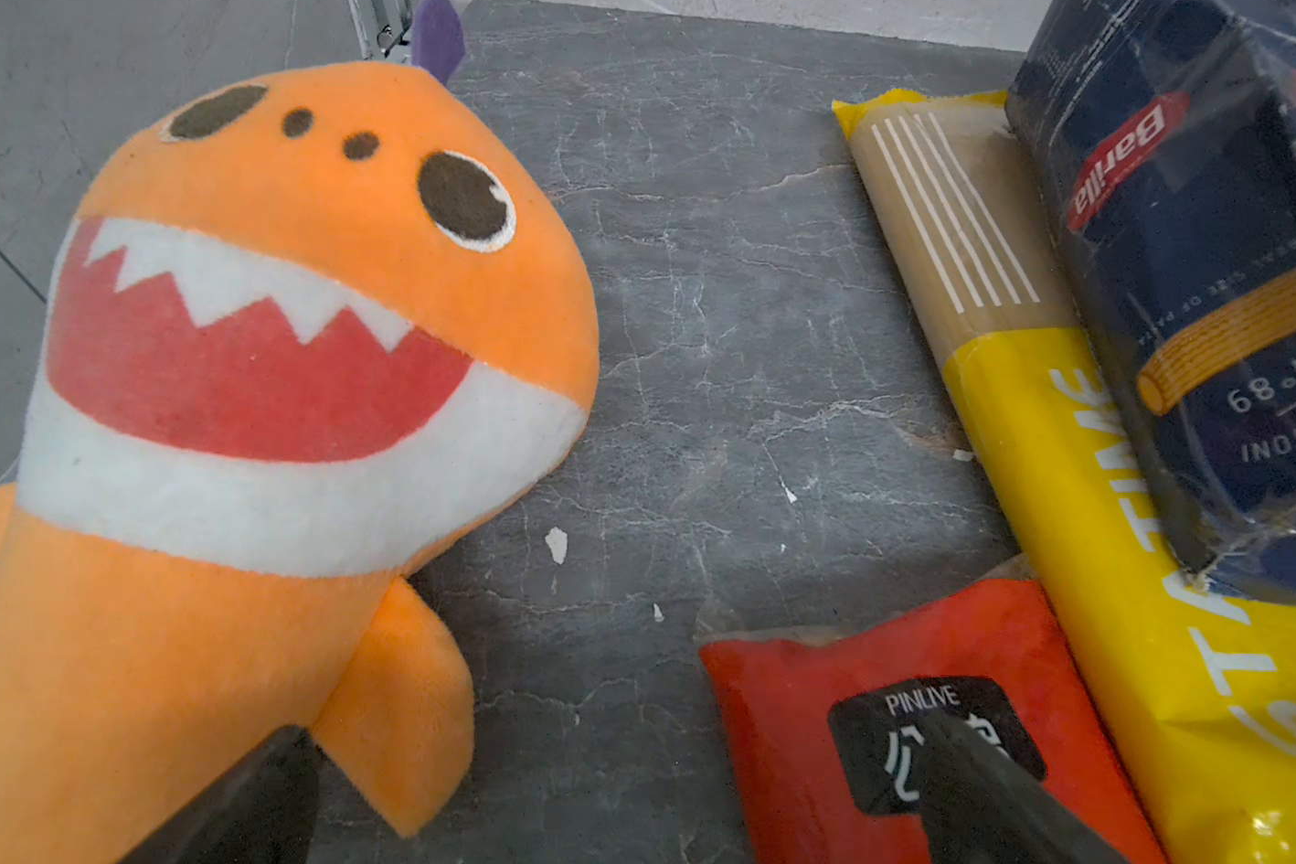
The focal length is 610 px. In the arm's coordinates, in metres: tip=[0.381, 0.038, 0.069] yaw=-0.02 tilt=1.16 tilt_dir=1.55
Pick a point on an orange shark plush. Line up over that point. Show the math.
Orange shark plush: at (318, 376)
Going straight down, the gripper lands at: (619, 833)
Offset right in the image ≈ -0.051 m
Offset up in the image ≈ 0.055 m
Image right, in the arm's axes = (cos(yaw), sin(yaw)) = (cos(-0.02), sin(-0.02)) = (1.000, -0.020)
Image up, in the arm's axes = (-sin(yaw), cos(yaw)) = (0.020, 1.000)
Move = offset right * image right + offset up * image up = -0.051 * (1.000, -0.020) + 0.055 * (0.020, 1.000) = (-0.050, 0.056) m
New position = tip + move = (0.381, 0.038) + (-0.050, 0.056) = (0.331, 0.094) m
Distance to move = sqrt((-0.050)^2 + 0.056^2) = 0.075 m
Already lined up (within 0.02 m)? 0.075 >= 0.02, so no
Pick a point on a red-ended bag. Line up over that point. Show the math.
Red-ended bag: at (823, 708)
Going straight down, the gripper lands at: (619, 833)
Offset right in the image ≈ 0.044 m
Offset up in the image ≈ 0.017 m
Image right, in the arm's axes = (cos(yaw), sin(yaw)) = (cos(-0.02), sin(-0.02)) = (1.000, -0.020)
Image up, in the arm's axes = (-sin(yaw), cos(yaw)) = (0.020, 1.000)
Move = offset right * image right + offset up * image up = 0.044 * (1.000, -0.020) + 0.017 * (0.020, 1.000) = (0.044, 0.016) m
New position = tip + move = (0.381, 0.038) + (0.044, 0.016) = (0.425, 0.054) m
Distance to move = sqrt(0.044^2 + 0.016^2) = 0.047 m
Already lined up (within 0.02 m)? 0.047 >= 0.02, so no
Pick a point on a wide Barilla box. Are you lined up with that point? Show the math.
Wide Barilla box: at (1256, 90)
Going straight down, the gripper lands at: (619, 833)
Offset right in the image ≈ 0.140 m
Offset up in the image ≈ 0.112 m
Image right, in the arm's axes = (cos(yaw), sin(yaw)) = (cos(-0.02), sin(-0.02)) = (1.000, -0.020)
Image up, in the arm's axes = (-sin(yaw), cos(yaw)) = (0.020, 1.000)
Move = offset right * image right + offset up * image up = 0.140 * (1.000, -0.020) + 0.112 * (0.020, 1.000) = (0.142, 0.109) m
New position = tip + move = (0.381, 0.038) + (0.142, 0.109) = (0.523, 0.147) m
Distance to move = sqrt(0.142^2 + 0.109^2) = 0.179 m
Lined up (within 0.02 m)? 0.179 >= 0.02, so no
